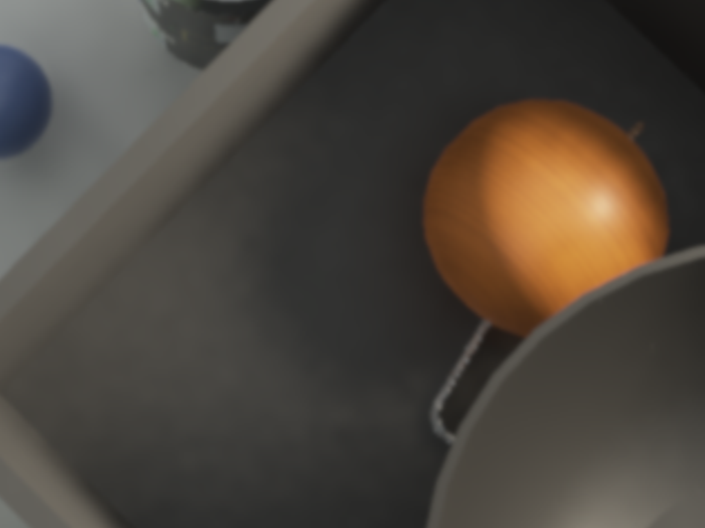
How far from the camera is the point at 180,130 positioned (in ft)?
1.901

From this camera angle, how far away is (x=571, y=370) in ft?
2.075

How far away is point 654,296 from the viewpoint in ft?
2.049

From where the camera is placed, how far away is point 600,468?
654mm

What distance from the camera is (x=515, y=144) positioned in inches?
26.64

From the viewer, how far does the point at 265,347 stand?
0.743m

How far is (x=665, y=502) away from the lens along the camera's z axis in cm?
66.0

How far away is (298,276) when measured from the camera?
74.6 centimetres

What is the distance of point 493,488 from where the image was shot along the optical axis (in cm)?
62.8
